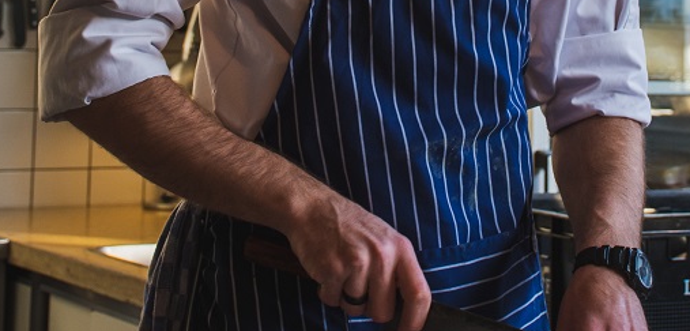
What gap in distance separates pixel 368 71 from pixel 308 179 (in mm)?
132

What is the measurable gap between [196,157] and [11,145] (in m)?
1.97

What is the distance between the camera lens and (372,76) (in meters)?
0.94

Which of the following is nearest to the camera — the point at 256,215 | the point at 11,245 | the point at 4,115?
the point at 256,215

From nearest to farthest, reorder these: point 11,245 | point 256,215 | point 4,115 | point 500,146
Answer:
point 256,215 → point 500,146 → point 11,245 → point 4,115

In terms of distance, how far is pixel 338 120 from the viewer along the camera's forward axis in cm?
93

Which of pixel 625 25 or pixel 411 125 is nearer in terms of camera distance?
pixel 411 125

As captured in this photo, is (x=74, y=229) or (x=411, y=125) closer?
(x=411, y=125)

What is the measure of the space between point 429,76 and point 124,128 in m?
0.25

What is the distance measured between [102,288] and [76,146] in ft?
3.11

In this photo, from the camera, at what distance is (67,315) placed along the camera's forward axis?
2.06 m

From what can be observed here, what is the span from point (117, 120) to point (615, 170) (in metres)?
0.46

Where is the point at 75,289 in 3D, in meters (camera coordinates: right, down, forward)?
(-0.47, 0.22, 2.02)

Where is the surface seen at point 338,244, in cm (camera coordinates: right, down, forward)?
(0, 6, 81)

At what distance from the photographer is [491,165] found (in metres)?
1.00

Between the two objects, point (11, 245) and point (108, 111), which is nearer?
point (108, 111)

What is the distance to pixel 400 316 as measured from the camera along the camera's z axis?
2.68ft

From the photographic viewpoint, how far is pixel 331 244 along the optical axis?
2.66ft

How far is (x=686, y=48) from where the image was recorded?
2.82m

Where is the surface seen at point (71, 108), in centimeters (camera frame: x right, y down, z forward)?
(-21, -4, 88)

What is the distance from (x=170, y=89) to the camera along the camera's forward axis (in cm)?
88

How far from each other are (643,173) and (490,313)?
0.73ft

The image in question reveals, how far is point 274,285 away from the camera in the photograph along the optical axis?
36.8 inches
